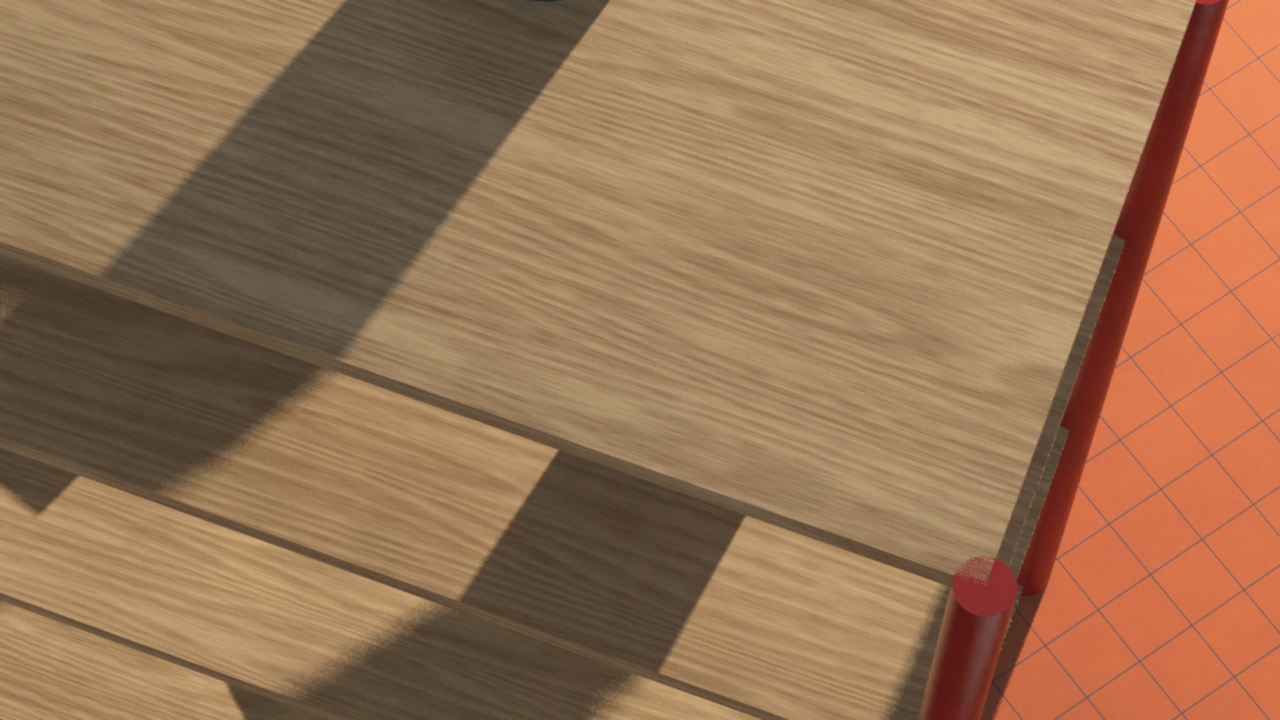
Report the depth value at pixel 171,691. I'd estimate 1.83 m.
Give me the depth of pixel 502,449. 1.48 m from the camera.
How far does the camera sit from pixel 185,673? It's about 1.83 m away.
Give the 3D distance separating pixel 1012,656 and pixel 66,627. Roughly 0.46 m.
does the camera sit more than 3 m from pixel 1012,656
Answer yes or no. no
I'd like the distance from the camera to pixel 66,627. Around 1.84 m.
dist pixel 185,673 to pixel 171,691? It comes to 0.01 m.
